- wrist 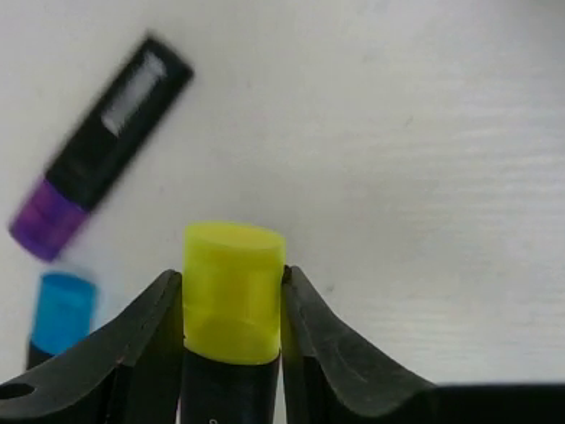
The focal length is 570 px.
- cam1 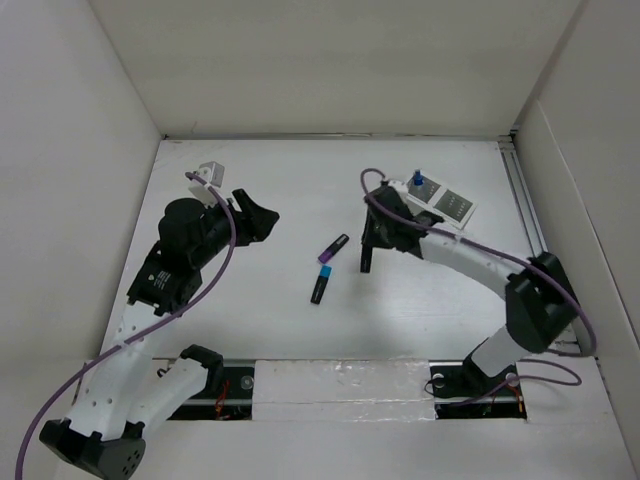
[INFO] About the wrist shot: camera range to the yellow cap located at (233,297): 14 cm
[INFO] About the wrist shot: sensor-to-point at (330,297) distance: 24 cm
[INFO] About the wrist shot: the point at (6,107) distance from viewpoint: 25 cm
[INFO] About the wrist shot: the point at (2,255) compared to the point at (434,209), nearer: the point at (434,209)
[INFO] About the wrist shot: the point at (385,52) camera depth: 21 cm
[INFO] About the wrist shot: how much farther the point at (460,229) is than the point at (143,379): 14 cm
